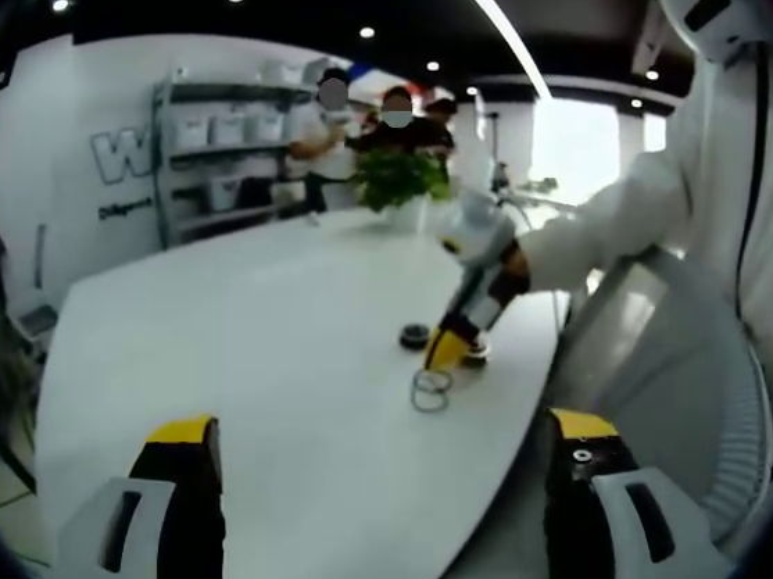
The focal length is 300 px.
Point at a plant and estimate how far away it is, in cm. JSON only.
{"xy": [389, 177], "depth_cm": 93.1}
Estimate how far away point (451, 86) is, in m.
4.170
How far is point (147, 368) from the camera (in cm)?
31.4
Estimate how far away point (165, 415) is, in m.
0.243
